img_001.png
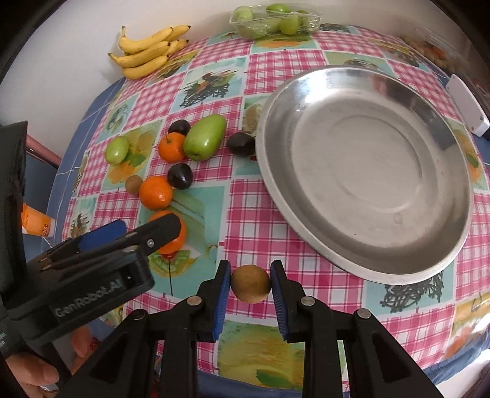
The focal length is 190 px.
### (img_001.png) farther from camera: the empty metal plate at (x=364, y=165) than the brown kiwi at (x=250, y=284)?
Yes

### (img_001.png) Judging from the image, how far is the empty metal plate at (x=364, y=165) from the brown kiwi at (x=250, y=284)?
About 14.5 cm

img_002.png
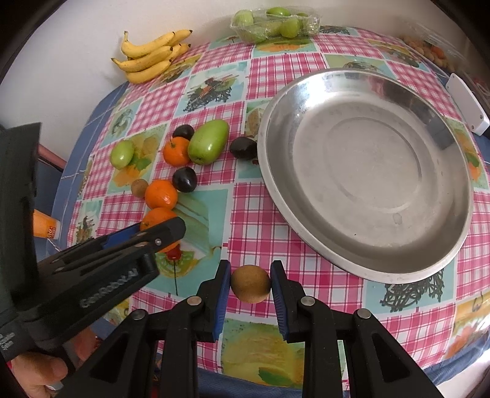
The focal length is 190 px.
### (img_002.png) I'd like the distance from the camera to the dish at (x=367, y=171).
About 14.9 cm

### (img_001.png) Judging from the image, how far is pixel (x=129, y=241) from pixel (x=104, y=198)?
About 22.5 cm

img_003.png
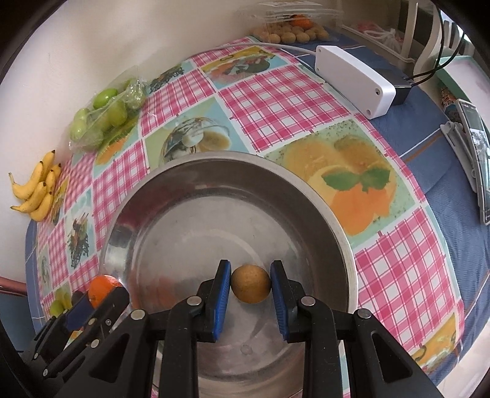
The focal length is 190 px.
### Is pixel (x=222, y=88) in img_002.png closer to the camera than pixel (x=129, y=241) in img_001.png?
No

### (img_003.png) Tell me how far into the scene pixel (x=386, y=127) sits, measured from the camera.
About 15.3 cm

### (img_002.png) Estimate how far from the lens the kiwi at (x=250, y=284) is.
About 10.3 cm

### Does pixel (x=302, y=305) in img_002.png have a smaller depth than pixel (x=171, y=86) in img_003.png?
Yes

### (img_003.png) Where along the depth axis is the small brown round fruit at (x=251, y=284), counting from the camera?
About 10.3 cm

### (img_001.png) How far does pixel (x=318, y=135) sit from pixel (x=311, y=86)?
About 6.1 cm

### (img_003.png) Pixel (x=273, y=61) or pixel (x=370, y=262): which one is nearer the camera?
Pixel (x=370, y=262)

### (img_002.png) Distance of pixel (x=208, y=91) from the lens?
About 24.5 cm

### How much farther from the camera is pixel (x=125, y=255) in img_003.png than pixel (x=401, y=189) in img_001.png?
3.2 cm

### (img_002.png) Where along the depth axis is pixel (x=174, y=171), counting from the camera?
About 21.6 cm

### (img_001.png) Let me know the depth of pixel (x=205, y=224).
About 17.4 cm

